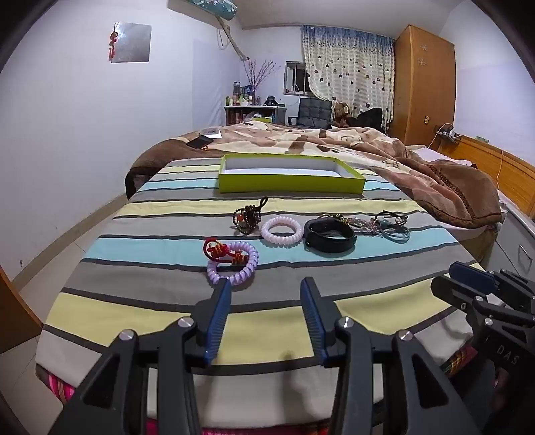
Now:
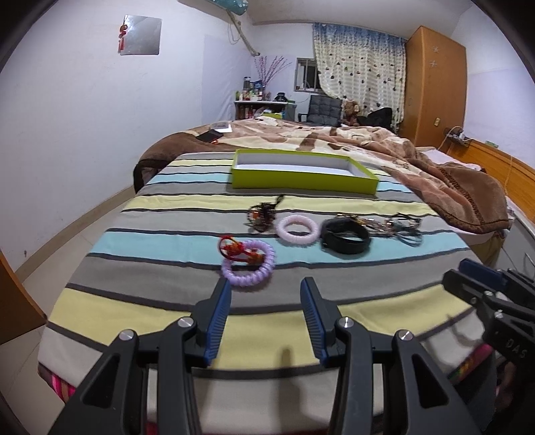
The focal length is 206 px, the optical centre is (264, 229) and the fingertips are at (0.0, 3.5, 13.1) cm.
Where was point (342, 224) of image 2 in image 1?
[326, 224]
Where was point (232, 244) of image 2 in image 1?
[217, 246]
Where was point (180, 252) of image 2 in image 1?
[168, 256]
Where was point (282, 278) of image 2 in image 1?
[265, 278]
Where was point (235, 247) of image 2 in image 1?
[219, 249]
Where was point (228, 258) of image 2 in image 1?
[213, 260]
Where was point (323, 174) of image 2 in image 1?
[310, 175]
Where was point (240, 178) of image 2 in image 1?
[227, 182]
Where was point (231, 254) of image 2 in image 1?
[216, 256]
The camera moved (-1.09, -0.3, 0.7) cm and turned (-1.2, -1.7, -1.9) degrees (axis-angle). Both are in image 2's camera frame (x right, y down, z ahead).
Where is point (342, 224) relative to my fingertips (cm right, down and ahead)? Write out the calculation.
Same point in image 1: (326, 224)
Lens distortion: small
Without the rotation = (326, 224) rotated by (1.2, 1.7, 1.9) degrees = (333, 222)
Shift in x = 333 − 342 = -9 px, too small to triangulate
Depth ≈ 24.5 cm
Right of the camera ≈ 9.7 cm
Down from the camera ≈ -0.7 cm
From the fingertips = (right, down, depth) − fingertips = (9.7, -0.7, 24.5) − (0.0, 3.5, 13.1) = (9.7, -4.2, 11.4) cm
Between the fingers? no
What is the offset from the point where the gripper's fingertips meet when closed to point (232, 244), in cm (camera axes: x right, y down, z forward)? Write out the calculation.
Same point in image 1: (217, 246)
Lens distortion: small
Without the rotation = (217, 246) rotated by (1.2, 1.7, 1.9) degrees = (223, 240)
Shift in x = 223 − 232 = -9 px, too small to triangulate
Depth ≈ 18.6 cm
Right of the camera = (x − centre x) × depth ÷ focal length = (232 − 264) × 18.6 ÷ 206 = -2.9 cm
Down from the camera = (y − centre y) × depth ÷ focal length = (244 − 229) × 18.6 ÷ 206 = 1.4 cm
From the fingertips = (right, down, depth) − fingertips = (-2.9, 1.4, 18.6) − (0.0, 3.5, 13.1) = (-2.9, -2.1, 5.5) cm
Between the fingers? no
